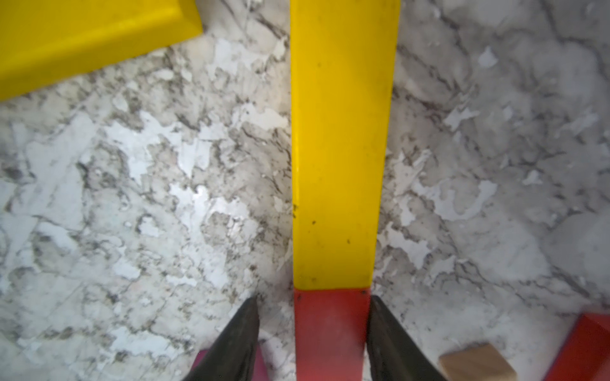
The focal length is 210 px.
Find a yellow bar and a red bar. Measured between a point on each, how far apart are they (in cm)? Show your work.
Yellow bar: at (339, 148), depth ≈ 6.5 cm
Red bar: at (330, 333), depth ≈ 8.5 cm
Difference in the image plane ≈ 6.5 cm
Depth difference = 8.5 - 6.5 = 2.0 cm
Total distance = √(difference in the image plane² + depth difference²) = √(6.5² + 2.0²) = 6.8 cm
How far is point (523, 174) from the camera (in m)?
0.087
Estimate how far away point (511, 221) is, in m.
0.093
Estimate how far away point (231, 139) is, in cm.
7.7
